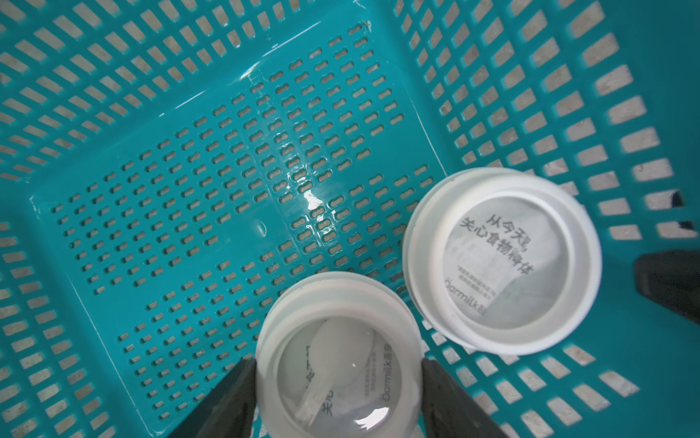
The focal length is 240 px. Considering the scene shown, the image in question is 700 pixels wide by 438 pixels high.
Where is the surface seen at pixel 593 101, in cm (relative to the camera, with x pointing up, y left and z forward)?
(5.1, -10.9, 10.5)

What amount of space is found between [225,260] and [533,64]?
215mm

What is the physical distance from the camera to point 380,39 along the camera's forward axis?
0.176 metres

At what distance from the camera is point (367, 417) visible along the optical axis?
0.091 meters

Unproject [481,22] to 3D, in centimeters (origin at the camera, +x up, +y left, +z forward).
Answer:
(10.1, -7.4, 13.0)

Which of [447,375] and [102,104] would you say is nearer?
[447,375]

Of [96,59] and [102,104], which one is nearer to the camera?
[96,59]

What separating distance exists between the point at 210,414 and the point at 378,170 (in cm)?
15.5

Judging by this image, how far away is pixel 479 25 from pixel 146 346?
11.69 inches

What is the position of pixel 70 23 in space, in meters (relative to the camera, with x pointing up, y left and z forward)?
(0.105, 0.147, 0.133)

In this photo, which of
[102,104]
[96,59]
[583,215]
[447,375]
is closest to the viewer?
[447,375]

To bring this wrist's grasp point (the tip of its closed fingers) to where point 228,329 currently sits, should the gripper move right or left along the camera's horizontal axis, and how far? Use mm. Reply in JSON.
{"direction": "left", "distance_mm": 86}

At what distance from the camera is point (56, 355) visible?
17.3 cm

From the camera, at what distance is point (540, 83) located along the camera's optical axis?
118 mm

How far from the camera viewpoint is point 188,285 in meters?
0.185

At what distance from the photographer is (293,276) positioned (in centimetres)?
18.3

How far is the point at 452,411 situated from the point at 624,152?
0.121 metres

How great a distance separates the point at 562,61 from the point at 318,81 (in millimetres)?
138

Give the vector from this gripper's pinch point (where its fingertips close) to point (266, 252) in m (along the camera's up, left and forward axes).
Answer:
(0.033, 0.056, 0.088)

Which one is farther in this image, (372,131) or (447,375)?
(372,131)

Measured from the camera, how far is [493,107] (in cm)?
14.4

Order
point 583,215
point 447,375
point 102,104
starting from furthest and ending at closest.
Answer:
point 102,104
point 583,215
point 447,375

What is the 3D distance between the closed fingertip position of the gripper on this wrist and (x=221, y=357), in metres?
0.137

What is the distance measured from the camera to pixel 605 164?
10.8cm

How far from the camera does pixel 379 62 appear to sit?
176mm

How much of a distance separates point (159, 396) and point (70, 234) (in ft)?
0.442

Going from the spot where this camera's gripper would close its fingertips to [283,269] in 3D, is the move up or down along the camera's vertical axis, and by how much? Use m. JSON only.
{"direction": "up", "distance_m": 0.021}
